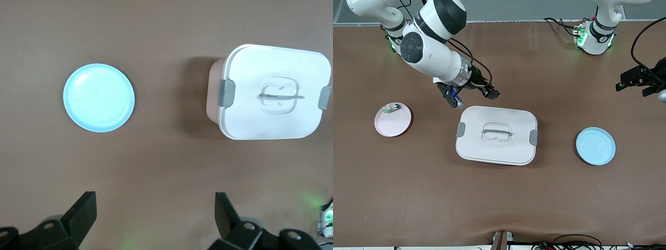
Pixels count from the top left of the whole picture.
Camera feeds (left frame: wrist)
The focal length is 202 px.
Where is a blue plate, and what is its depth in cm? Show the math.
Location: (98, 98)
Edge pixels: (63, 98), (134, 98)
Size in the image = 134 - 63 = 71 px
Real size ~ 18.8 cm
Depth = focal length * real size / size in the image = 202 * 18.8 / 71 = 53.5 cm
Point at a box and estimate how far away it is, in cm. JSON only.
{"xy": [270, 99], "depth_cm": 52.2}
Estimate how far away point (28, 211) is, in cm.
58.6
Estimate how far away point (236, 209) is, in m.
0.777
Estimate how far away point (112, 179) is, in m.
0.628
